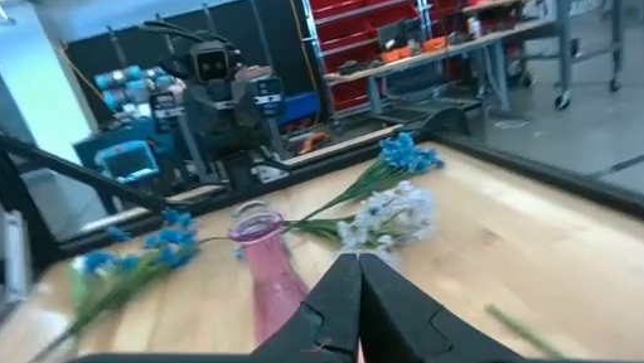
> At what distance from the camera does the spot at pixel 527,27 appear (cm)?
335.2 centimeters
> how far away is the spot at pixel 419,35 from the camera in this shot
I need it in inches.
139.3 inches
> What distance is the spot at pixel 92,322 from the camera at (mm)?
474 millimeters
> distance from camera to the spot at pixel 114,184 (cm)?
69.3 centimeters
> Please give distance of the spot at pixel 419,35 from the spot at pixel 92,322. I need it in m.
3.551 meters
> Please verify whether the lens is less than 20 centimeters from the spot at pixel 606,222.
no
